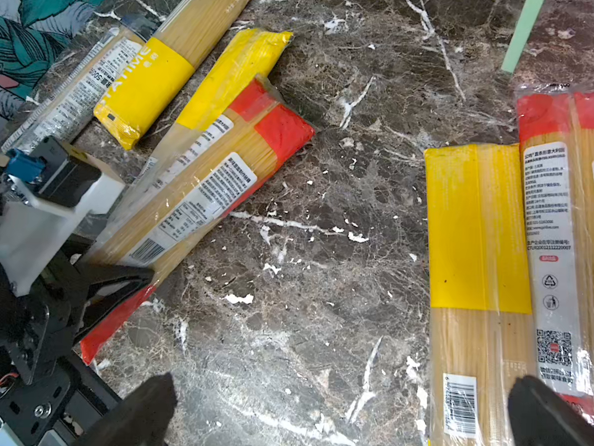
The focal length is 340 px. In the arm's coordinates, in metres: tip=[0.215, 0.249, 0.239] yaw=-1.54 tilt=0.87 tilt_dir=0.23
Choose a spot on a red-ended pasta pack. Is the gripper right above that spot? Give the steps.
Red-ended pasta pack: at (196, 196)
Where the gripper would land: (393, 359)
Error right in the picture ≈ -0.167 m
Error up in the picture ≈ 0.130 m
Picture right, in the arm's axes = (cos(yaw), sin(yaw)) = (cos(-1.54), sin(-1.54)) = (0.031, -1.000)
Picture up, in the arm's axes = (-sin(yaw), cos(yaw)) = (1.000, 0.031)
Move = error right * picture right + error up * picture up = -0.167 * (0.031, -1.000) + 0.130 * (1.000, 0.031) = (0.125, 0.171) m
New position = tip + move = (0.215, 0.249) + (0.125, 0.171) = (0.340, 0.420) m
Length of the move = sqrt(0.125^2 + 0.171^2) = 0.212 m
Lined up (within 0.02 m)? 0.212 >= 0.02, so no
